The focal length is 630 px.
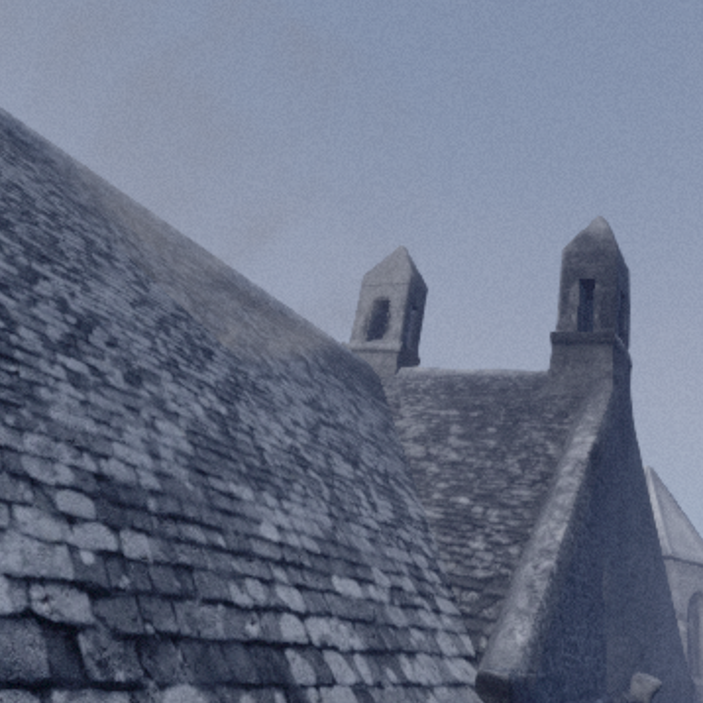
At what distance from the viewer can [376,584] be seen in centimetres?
762

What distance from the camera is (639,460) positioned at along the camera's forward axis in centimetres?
1548

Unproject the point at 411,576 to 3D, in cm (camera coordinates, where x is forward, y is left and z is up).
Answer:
(871, -73, -285)

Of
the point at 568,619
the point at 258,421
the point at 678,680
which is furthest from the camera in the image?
the point at 678,680

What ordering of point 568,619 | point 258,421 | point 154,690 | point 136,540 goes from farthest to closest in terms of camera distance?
point 568,619 > point 258,421 > point 136,540 > point 154,690

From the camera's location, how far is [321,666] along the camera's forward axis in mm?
5522

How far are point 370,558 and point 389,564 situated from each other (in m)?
0.49

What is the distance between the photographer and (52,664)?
3.43m

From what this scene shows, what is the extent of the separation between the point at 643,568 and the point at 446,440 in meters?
5.43

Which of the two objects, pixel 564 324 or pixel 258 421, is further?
pixel 564 324

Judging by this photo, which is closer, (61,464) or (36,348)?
(61,464)

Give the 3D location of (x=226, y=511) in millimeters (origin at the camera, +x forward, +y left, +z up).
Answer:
(6011, 1183, -1460)

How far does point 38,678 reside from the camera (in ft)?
10.9

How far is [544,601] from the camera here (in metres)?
8.88

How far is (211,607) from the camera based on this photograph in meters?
4.87

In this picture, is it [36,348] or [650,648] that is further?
[650,648]

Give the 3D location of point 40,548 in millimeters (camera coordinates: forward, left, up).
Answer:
(3878, 1917, -1194)

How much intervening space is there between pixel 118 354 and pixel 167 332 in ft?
5.00

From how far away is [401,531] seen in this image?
9703mm

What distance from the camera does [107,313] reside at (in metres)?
6.90

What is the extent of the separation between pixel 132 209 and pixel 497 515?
825 cm

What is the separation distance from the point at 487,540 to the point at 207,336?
5.41 m

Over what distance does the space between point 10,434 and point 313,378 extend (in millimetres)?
7849
